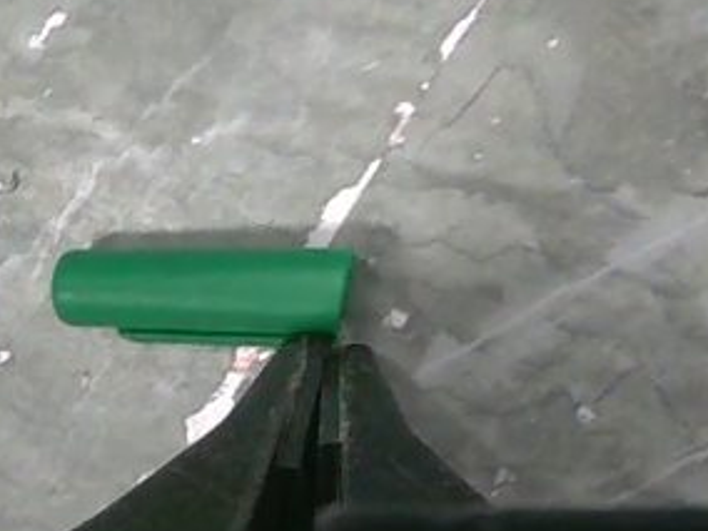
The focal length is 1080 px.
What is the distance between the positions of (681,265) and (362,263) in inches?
1.68

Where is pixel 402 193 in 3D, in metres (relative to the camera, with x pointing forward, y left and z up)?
(0.146, -0.007, 0.010)

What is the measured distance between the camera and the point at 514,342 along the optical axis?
0.148 metres

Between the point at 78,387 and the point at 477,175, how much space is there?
68 millimetres

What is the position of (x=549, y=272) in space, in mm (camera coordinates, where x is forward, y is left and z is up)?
(145, -26, -1)

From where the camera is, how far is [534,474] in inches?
5.97

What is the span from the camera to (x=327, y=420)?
4.53 inches

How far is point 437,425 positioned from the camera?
6.02 inches

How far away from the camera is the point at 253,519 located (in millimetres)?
86

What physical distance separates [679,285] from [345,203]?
0.150ft

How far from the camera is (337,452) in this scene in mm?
102

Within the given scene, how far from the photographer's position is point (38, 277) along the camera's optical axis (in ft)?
0.527

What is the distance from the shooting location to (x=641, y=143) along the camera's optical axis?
13.9cm

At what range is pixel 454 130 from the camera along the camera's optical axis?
5.64 inches

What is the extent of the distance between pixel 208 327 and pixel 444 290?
0.108 ft

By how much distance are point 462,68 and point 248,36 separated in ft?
0.097

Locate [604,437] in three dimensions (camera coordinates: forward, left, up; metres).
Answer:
(0.148, -0.034, -0.023)

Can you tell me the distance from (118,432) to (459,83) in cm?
7.3
